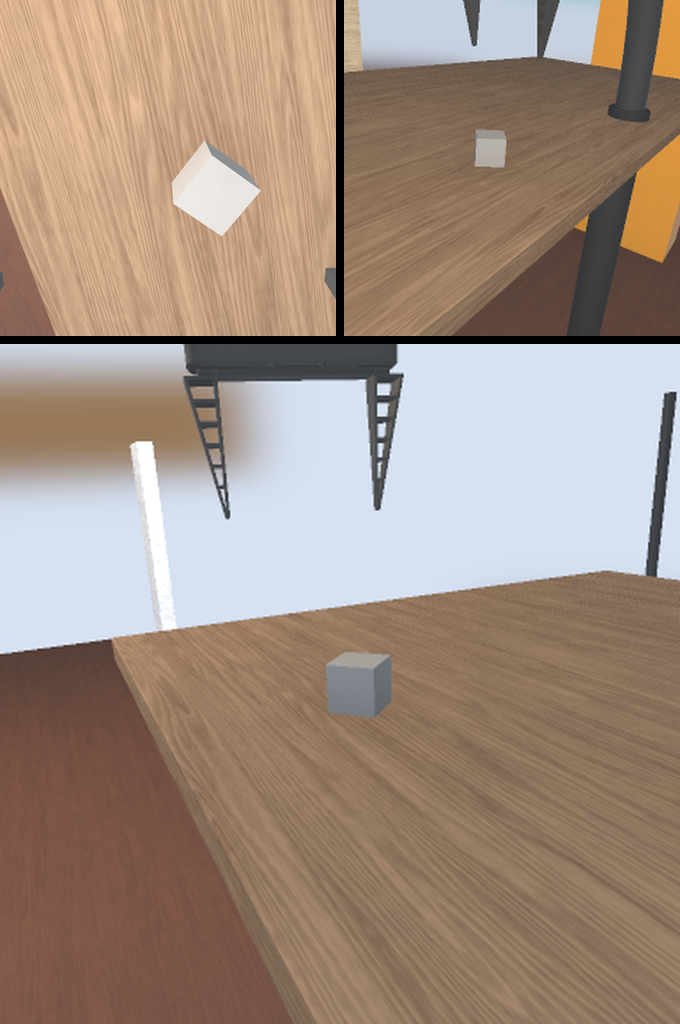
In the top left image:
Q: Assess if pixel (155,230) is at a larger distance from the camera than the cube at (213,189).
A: Yes.
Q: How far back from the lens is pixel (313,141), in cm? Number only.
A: 27.3
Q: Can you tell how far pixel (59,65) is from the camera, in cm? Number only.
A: 25.5
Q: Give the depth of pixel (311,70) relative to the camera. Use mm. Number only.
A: 259
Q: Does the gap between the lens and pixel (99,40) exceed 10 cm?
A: Yes.
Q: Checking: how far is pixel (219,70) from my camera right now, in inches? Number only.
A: 10.1
